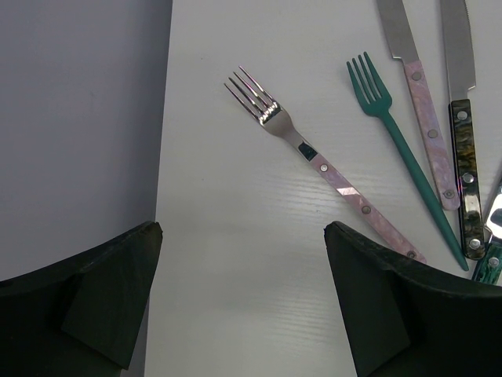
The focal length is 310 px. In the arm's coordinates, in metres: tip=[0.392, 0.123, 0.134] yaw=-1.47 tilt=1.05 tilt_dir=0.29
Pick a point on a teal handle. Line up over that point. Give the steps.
Teal handle: pixel (433, 204)
Where the gripper would land: (290, 228)
Offset right in the image ~ 0.108 m
Offset up in the image ~ 0.016 m
Image right, in the arm's axes = (cos(yaw), sin(yaw)) = (cos(-1.47), sin(-1.47)) = (0.101, -0.995)
Image up, in the arm's axes = (-sin(yaw), cos(yaw)) = (0.995, 0.101)
Move = offset right * image right + offset up * image up = 0.108 * (0.101, -0.995) + 0.016 * (0.995, 0.101) = (0.027, -0.106) m
Goal = tip + move = (0.392, 0.123) + (0.027, -0.106) = (0.419, 0.017) m
Distance to move = sqrt(0.027**2 + (-0.106)**2) = 0.109 m
Lined up to begin with (within 0.02 m)? 0.109 >= 0.02, so no
